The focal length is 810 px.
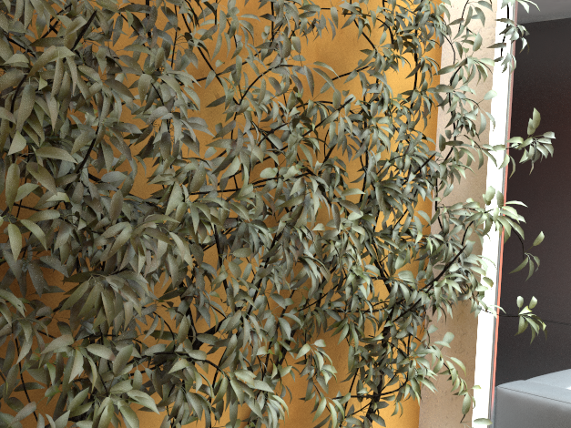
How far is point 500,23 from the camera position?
3.16 m

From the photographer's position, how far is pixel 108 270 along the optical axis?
167 cm

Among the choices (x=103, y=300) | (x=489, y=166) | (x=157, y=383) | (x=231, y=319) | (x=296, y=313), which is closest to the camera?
(x=103, y=300)

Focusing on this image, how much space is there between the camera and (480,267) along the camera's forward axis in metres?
3.16

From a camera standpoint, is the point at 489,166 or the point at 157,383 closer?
the point at 157,383

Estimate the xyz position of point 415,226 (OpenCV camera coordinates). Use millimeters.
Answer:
(489, 46, 3026)

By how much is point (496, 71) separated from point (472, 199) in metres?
0.54

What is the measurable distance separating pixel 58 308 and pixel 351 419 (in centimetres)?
112

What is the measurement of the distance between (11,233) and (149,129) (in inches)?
24.9

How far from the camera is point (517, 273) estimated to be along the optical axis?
6.55m

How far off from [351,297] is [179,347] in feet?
2.68

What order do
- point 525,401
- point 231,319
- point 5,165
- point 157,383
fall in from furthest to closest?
point 525,401, point 231,319, point 157,383, point 5,165

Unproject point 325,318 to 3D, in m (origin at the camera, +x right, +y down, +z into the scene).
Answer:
(0.14, 0.36, 2.79)

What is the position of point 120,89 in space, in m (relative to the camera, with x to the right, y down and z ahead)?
(-0.37, -0.28, 1.80)

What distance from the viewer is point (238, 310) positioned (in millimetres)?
2153

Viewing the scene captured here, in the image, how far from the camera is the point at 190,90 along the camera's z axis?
2123 mm

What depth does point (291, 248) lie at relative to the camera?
208 centimetres

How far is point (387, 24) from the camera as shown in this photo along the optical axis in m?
2.79

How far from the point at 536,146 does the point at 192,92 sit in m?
1.48

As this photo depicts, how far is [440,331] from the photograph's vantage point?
3.28 metres

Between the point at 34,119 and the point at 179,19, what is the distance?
2.66 feet

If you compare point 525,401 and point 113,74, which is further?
point 525,401

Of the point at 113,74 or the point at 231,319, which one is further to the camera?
the point at 231,319
